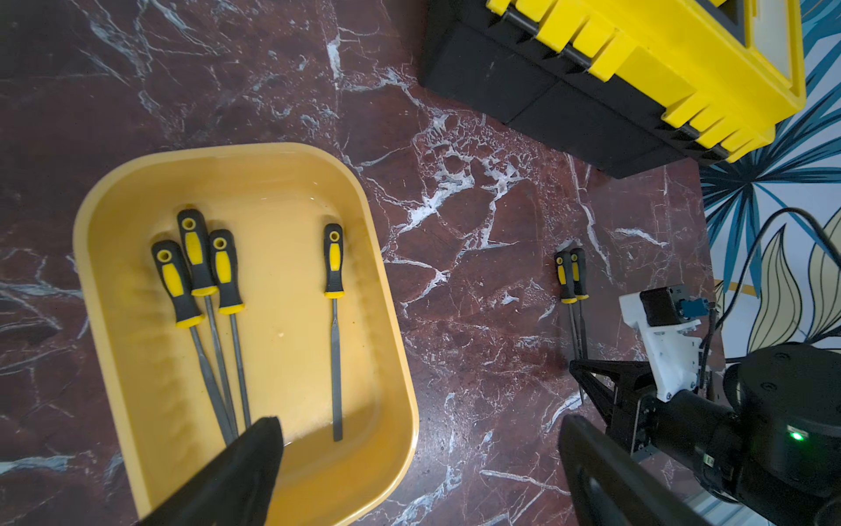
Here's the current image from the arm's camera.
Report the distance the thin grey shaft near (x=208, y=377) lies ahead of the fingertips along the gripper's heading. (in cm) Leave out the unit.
9.9

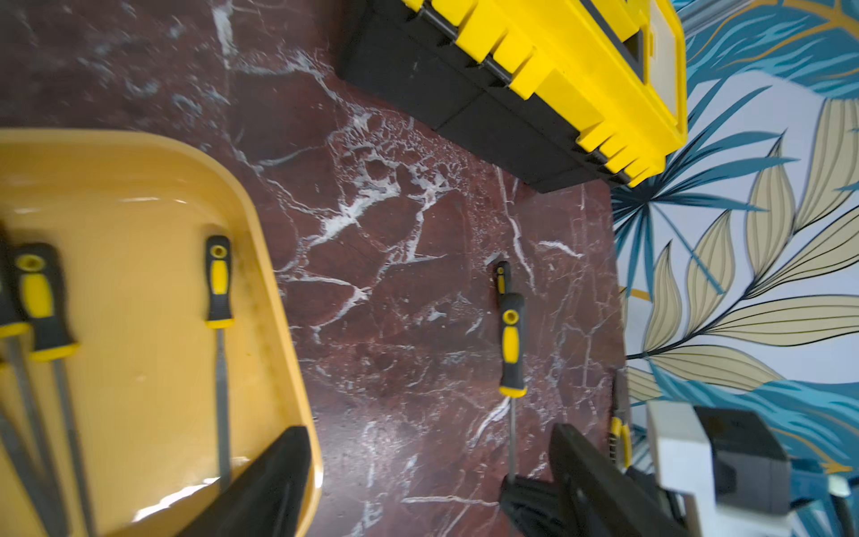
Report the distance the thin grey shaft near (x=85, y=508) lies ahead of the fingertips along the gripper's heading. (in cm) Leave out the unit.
3.6

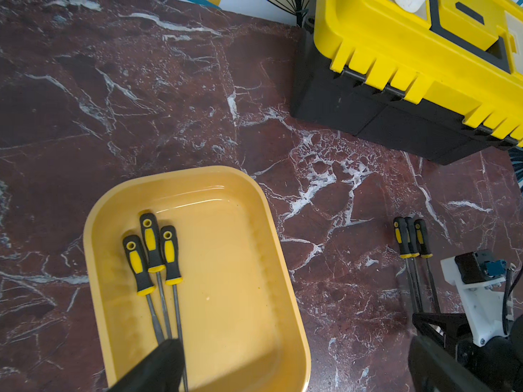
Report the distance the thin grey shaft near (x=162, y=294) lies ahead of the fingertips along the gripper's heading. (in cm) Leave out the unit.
13.2

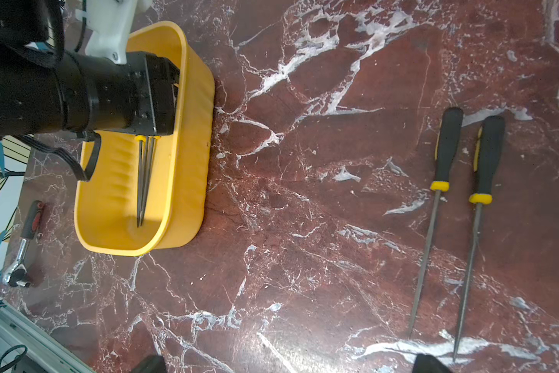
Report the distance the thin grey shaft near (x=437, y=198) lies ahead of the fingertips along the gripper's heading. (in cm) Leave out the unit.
13.8

